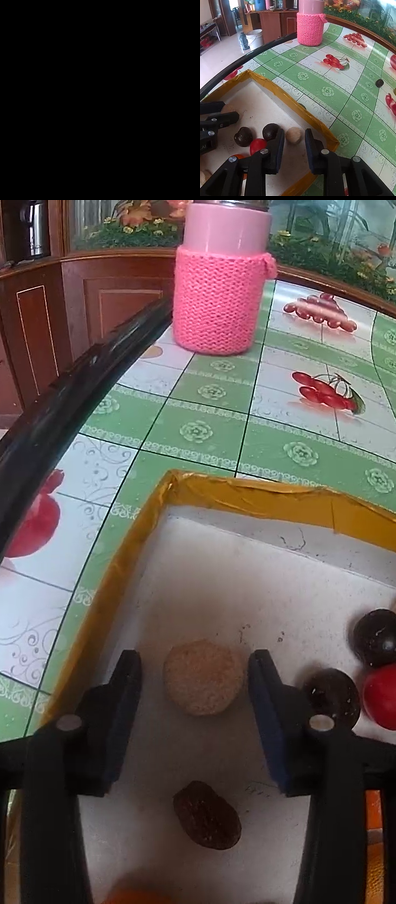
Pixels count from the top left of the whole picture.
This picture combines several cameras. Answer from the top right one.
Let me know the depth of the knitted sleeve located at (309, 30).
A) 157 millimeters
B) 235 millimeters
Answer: B
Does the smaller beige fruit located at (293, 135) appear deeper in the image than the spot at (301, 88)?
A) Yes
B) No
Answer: B
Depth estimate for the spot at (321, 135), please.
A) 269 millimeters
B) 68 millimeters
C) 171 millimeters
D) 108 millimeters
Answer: D
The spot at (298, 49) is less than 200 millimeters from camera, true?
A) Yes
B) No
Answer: B
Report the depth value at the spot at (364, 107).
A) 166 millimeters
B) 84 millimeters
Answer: A
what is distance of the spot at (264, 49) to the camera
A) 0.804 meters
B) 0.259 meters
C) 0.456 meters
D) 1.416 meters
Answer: B
